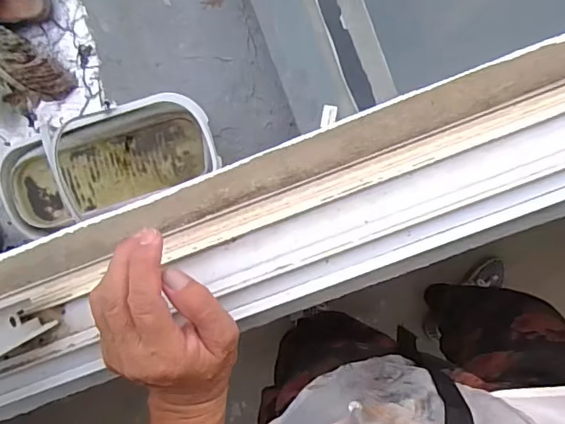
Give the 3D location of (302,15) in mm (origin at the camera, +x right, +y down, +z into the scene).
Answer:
(39, -423, 1146)

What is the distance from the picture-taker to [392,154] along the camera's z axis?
0.40m

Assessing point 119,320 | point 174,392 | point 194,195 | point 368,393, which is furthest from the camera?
point 194,195

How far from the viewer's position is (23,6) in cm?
123.9

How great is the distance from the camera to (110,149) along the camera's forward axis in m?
1.26

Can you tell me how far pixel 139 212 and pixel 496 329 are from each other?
518 millimetres

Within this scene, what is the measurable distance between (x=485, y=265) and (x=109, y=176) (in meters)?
0.93

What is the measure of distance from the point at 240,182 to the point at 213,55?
0.92 m

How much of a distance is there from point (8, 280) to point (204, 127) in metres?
0.71

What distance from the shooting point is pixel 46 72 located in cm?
119.0

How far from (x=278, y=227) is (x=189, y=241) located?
74 millimetres

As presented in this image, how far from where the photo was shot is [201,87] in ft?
4.16

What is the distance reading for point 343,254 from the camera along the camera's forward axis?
1.272 ft

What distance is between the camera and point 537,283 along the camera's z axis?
145.0 centimetres

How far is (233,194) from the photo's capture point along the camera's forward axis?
440 mm

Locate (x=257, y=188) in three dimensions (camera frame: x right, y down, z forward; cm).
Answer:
(-2.3, -2.0, 44.3)

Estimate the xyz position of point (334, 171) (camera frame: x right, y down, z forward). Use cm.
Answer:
(4.0, -3.0, 40.2)

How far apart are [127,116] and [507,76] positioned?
918 millimetres

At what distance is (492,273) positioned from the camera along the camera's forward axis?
1.17 metres

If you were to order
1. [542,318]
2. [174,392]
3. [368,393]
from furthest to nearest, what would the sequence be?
[542,318]
[368,393]
[174,392]

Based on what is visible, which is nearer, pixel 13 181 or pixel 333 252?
pixel 333 252

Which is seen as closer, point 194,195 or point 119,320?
point 119,320

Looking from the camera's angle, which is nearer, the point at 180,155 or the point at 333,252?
the point at 333,252
